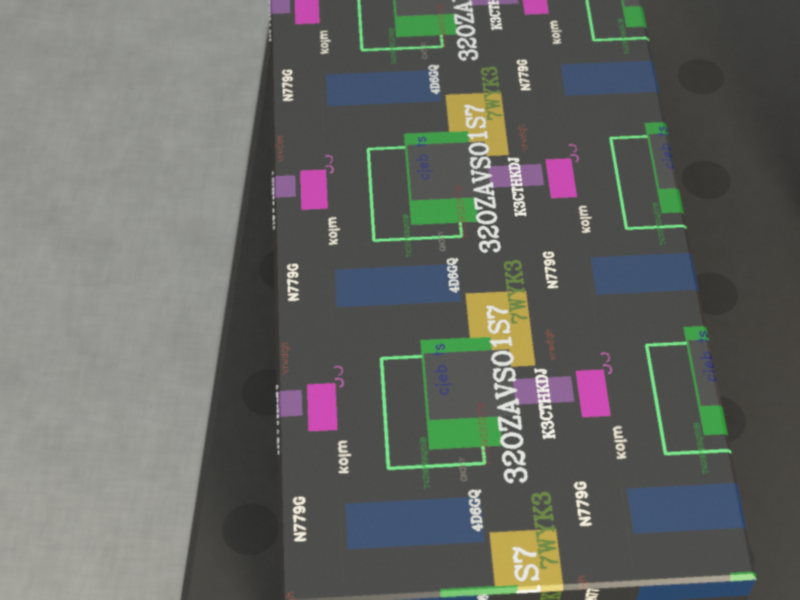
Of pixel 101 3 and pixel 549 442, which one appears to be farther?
pixel 101 3

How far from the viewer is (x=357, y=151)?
0.341 m

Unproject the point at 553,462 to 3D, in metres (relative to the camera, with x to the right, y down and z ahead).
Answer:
(0.030, 0.032, 0.299)

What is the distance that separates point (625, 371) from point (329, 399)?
0.196ft

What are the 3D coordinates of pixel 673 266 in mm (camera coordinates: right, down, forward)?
(58, -7, 324)

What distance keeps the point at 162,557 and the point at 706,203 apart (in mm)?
861

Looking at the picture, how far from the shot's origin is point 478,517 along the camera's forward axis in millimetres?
293

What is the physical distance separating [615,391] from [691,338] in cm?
2.1

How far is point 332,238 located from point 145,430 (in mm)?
934

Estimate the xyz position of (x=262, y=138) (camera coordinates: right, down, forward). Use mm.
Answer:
(-35, -41, 394)

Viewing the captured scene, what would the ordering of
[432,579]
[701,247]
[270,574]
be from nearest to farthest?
[432,579]
[270,574]
[701,247]

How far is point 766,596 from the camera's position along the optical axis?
327mm

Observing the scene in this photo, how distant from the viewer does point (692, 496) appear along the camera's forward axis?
295 mm

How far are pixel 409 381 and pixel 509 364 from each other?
0.068 feet

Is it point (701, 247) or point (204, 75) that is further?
point (204, 75)

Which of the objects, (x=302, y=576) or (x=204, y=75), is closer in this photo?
(x=302, y=576)

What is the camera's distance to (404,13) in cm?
36.3

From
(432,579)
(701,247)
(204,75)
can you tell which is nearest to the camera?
(432,579)

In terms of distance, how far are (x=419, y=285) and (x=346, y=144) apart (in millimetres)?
41

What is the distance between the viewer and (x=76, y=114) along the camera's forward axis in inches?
55.61

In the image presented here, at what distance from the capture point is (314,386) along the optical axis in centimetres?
30.8

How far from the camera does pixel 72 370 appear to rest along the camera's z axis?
1.264 metres

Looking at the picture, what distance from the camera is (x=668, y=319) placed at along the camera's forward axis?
1.040 feet
